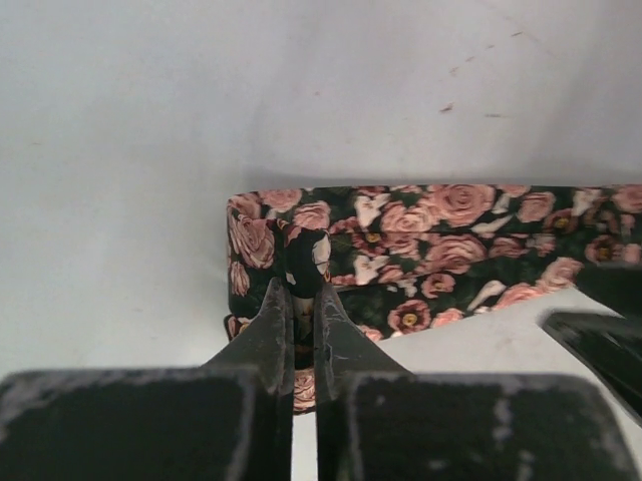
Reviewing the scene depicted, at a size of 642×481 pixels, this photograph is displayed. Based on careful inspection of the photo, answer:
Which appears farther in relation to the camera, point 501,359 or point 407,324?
point 501,359

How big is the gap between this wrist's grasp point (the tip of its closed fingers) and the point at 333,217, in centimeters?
7.4

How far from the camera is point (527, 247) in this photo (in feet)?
0.825

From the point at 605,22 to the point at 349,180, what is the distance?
192 millimetres

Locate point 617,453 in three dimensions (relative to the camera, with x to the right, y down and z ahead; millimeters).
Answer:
(21, 15, 31)

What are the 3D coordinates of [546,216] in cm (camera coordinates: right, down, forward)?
(13.2, -1.4, 25.3)

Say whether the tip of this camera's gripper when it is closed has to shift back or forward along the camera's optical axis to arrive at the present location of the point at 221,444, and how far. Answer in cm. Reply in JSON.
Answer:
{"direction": "back", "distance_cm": 10.9}

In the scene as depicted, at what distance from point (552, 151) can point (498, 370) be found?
13.8 centimetres

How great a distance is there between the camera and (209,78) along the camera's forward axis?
198 millimetres

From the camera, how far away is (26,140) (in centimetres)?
17.8

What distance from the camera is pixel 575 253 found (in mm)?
261

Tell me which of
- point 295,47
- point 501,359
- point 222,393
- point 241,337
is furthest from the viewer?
point 501,359

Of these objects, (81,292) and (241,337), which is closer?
(241,337)

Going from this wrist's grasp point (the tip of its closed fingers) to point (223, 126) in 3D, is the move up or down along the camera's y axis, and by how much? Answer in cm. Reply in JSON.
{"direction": "up", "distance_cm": 7.2}

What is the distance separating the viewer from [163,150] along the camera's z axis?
19.5 cm

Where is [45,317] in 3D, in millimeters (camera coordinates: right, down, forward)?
(-123, 34, 188)

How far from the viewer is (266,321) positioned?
0.104 metres

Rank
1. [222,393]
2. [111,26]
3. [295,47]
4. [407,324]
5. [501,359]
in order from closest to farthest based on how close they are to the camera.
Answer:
[222,393]
[111,26]
[295,47]
[407,324]
[501,359]

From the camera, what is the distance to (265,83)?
0.674 ft

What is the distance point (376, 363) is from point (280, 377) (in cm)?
1.8

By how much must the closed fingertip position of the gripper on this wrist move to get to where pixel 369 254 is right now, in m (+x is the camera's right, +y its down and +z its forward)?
(0.030, -0.011, 0.076)

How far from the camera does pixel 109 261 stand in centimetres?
19.4

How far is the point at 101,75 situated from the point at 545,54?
23.9 centimetres

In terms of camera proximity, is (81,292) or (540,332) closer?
(81,292)

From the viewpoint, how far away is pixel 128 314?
0.199 meters

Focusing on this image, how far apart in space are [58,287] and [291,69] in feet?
0.482

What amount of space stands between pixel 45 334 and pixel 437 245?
0.645 ft
